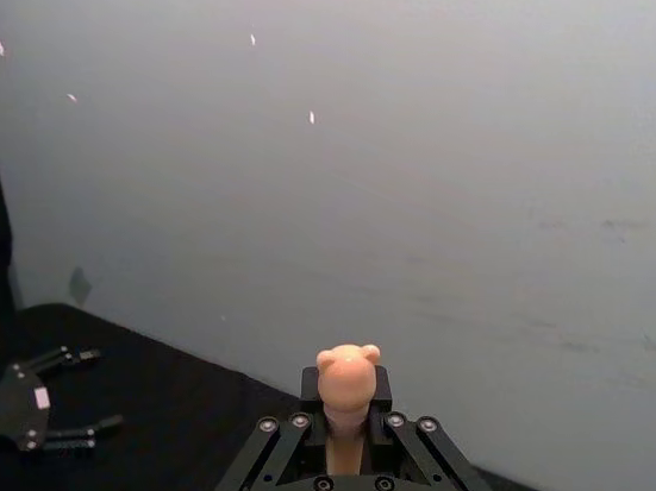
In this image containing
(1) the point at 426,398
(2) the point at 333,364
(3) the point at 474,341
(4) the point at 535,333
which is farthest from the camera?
(1) the point at 426,398

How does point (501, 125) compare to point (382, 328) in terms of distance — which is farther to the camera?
point (382, 328)

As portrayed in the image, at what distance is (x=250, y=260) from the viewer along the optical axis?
24.02 inches

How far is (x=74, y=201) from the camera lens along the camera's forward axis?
2.526 feet

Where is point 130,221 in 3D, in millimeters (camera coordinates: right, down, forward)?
(-303, -37, 712)

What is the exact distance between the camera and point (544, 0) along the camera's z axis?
1.248 feet

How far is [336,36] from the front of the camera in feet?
1.561

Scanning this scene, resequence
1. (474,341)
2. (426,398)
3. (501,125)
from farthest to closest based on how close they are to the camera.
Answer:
(426,398), (474,341), (501,125)

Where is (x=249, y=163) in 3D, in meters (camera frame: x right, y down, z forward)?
(-0.096, -0.101, 0.572)

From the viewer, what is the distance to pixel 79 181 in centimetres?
74.9

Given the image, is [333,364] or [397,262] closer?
[333,364]

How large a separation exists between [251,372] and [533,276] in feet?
1.314

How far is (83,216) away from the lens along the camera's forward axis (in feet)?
2.518

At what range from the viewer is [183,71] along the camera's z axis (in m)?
0.586

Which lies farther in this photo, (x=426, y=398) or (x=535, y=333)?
(x=426, y=398)

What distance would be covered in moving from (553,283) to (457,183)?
127mm

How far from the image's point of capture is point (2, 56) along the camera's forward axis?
767mm

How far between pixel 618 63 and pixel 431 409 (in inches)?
15.21

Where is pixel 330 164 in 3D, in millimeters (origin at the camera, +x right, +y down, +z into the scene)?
(3, -90, 517)

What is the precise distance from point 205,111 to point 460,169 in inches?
12.88

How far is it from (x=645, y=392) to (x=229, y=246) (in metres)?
0.479

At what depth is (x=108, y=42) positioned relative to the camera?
2.092 ft

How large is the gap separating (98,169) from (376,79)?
480 millimetres
